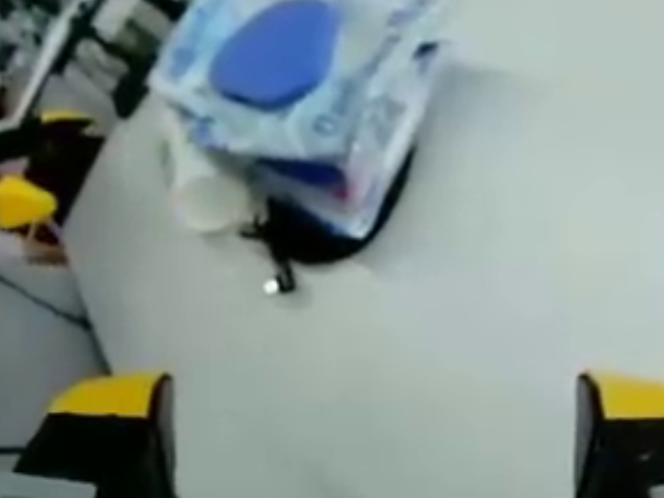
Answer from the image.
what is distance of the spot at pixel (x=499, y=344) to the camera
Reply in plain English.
It's roughly 7.0 in from the lens.
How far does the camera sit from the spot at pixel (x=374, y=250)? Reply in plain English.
About 9.3 in.
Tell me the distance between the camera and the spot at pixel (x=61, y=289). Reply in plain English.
Looks like 19.4 in.
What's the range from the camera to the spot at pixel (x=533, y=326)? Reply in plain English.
Somewhere near 6.8 in.
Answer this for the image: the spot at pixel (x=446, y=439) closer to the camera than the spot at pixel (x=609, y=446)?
No
